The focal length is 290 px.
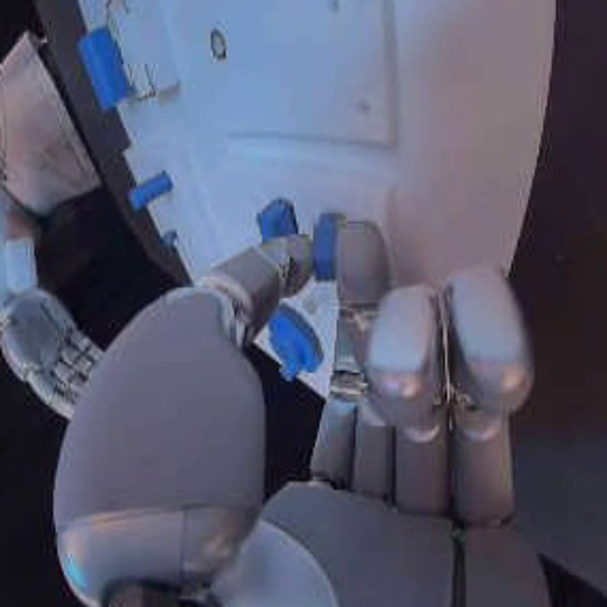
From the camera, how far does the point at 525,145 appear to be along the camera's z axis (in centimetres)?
6.8

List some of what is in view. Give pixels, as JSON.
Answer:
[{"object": "board", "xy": [424, 1]}]

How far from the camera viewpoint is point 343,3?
0.237ft

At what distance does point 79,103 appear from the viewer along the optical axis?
377 mm

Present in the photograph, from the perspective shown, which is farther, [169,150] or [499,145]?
[169,150]

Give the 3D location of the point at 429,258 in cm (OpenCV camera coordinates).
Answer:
(5.3, -1.5, 11.4)

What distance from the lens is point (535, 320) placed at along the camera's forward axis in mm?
97

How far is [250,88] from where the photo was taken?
118mm

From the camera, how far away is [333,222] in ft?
0.404

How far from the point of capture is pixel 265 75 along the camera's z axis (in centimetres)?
10.8

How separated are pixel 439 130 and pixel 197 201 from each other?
0.649ft

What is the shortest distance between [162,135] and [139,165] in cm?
9.6

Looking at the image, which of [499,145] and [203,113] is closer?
[499,145]

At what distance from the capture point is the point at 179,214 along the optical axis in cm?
26.6

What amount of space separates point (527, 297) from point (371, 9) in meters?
0.100

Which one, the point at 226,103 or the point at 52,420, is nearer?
the point at 226,103

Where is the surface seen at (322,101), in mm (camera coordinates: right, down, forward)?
(7, -61, 99)

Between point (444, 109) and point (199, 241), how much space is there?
0.243m
